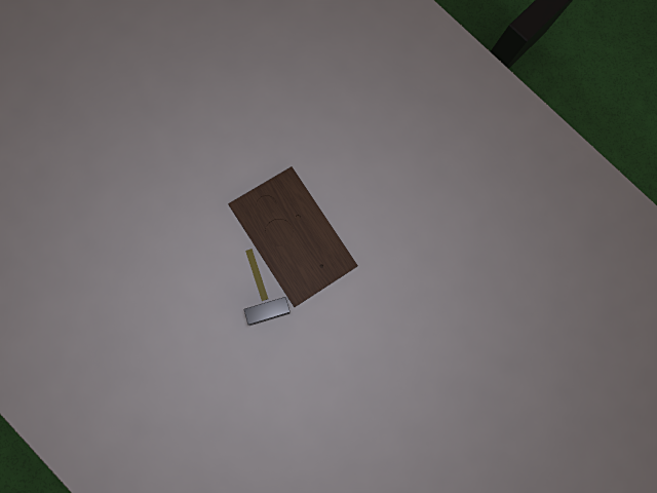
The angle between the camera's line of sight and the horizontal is 78 deg.
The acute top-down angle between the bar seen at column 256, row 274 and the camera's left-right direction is 71 deg.
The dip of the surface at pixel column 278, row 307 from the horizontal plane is 0 deg.
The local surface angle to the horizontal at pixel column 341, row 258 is 0 deg.
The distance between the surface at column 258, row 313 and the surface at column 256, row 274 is 8 cm.
